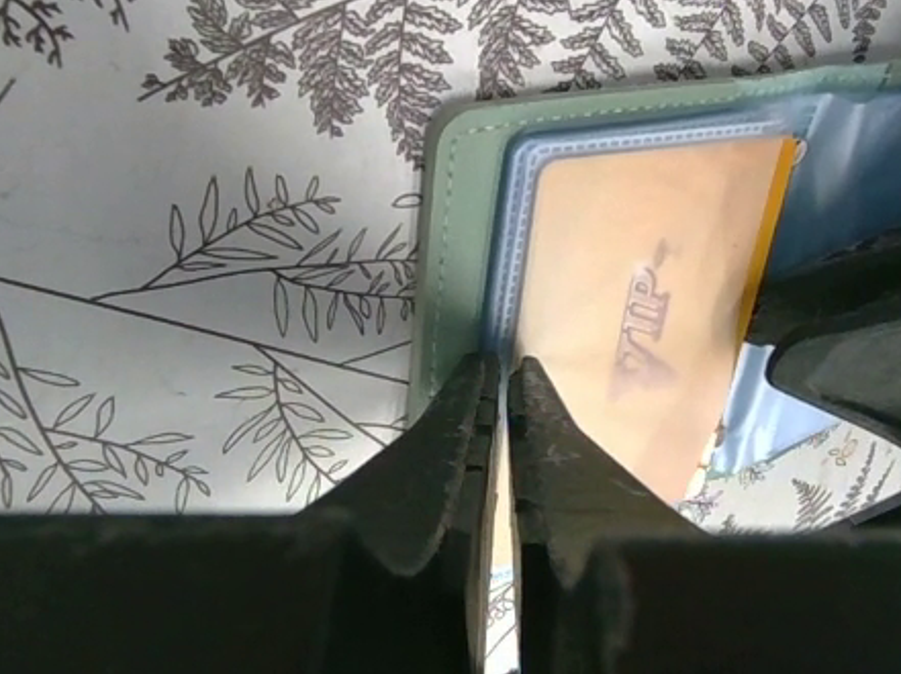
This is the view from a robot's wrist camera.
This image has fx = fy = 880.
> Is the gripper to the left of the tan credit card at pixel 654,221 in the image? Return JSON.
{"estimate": true}
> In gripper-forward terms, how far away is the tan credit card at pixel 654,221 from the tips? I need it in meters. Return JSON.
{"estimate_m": 0.023}
